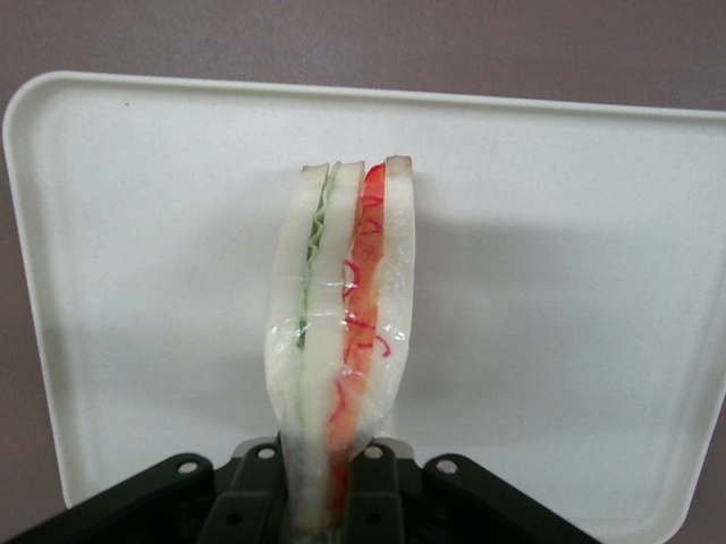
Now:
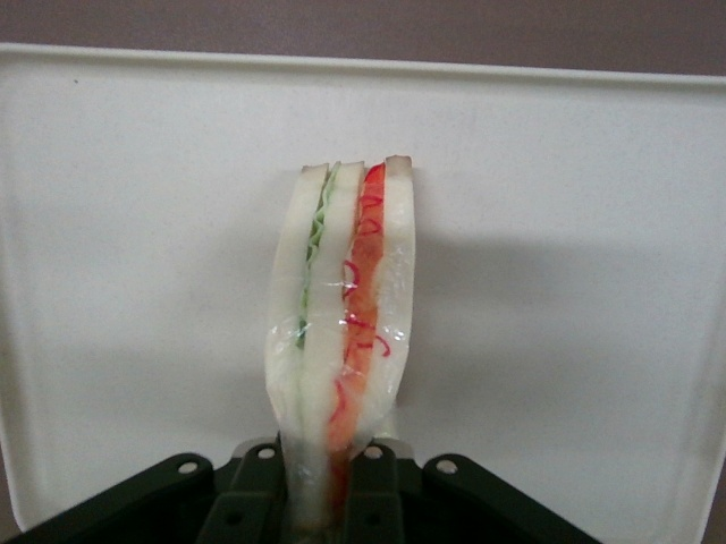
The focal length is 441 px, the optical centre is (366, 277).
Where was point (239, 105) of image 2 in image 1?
[280, 128]
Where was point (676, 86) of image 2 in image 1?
[676, 113]
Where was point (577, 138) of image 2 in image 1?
[587, 159]
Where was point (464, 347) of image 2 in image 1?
[481, 346]
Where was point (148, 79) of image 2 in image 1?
[194, 103]
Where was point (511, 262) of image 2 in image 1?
[524, 270]
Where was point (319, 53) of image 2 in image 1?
[354, 80]
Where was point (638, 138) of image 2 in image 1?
[640, 159]
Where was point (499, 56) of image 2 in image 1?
[519, 84]
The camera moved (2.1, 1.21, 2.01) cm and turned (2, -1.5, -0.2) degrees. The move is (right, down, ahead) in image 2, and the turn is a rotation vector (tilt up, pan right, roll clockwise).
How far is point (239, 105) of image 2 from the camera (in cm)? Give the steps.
Match in image 1: (280, 128)
Lens distortion: small
Corrected for the turn = (280, 128) rotated by (-2, 1.5, 0.2) degrees = (293, 145)
Disparity in x = 293 - 239 = 54 px
Pixels from centre = 293 - 366 = -73 px
Depth = (focal length * move right - pixels from centre * move ahead) / disparity = (441 * 2.1 - (-73) * 2.01) / 54 = (926.1 - (-146.73)) / 54 = 1072.83 / 54 = 19.9 cm
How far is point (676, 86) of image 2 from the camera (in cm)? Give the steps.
Match in image 1: (676, 113)
Lens distortion: small
Corrected for the turn = (676, 113) rotated by (-2, 1.5, 0.2) degrees = (690, 128)
Disparity in y = 128 - 86 = 42 px
Pixels from centre = 128 - 277 = -149 px
Depth = (focal length * move down - pixels from centre * move ahead) / disparity = (441 * 1.21 - (-149) * 2.01) / 42 = (533.61 - (-299.49)) / 42 = 833.1 / 42 = 19.8 cm
